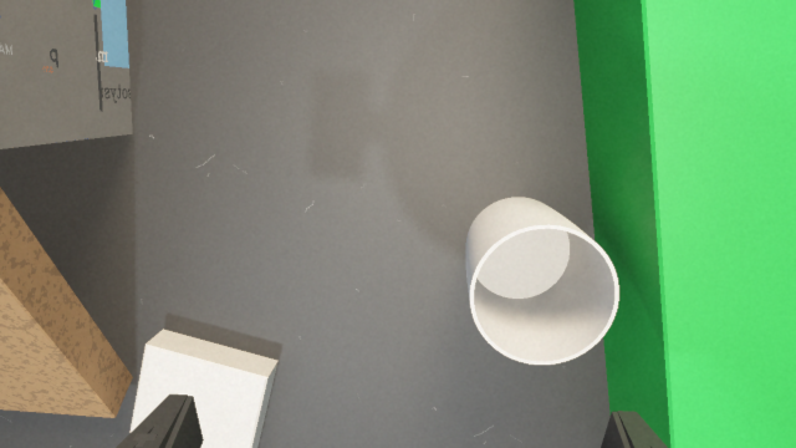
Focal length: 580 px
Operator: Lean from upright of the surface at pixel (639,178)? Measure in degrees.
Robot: 0
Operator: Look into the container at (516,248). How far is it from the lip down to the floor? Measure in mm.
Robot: 51
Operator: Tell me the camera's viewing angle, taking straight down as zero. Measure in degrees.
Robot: 13
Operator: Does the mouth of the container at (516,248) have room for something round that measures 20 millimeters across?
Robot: yep
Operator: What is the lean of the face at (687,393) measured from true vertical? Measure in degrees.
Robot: 90
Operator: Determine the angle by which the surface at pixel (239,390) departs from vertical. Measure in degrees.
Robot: 90
